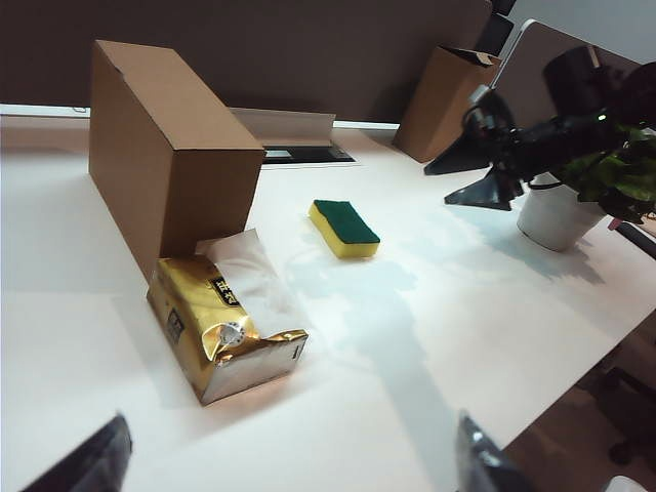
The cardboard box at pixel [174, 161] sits 349 millimetres from the gripper's fingertips.
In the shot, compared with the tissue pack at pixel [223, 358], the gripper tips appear lower.
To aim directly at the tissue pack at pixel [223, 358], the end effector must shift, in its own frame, down.
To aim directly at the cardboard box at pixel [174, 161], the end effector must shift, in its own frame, down.
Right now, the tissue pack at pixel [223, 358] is 312 millimetres from the gripper tips.
